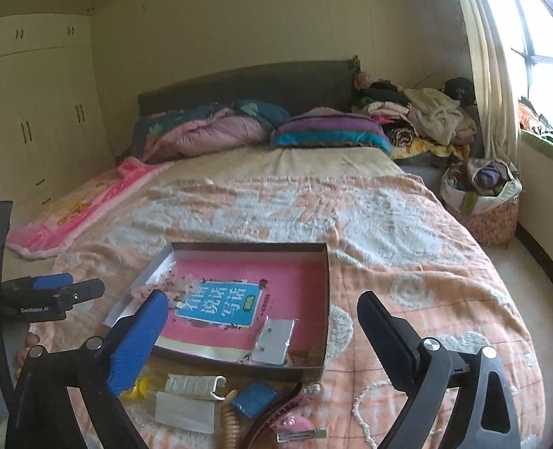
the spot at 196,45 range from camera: 1.790 m.
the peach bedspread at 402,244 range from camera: 0.417 m.
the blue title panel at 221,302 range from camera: 0.335 m.
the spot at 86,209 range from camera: 0.725 m.
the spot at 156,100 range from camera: 1.955 m.
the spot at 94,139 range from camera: 2.089 m.
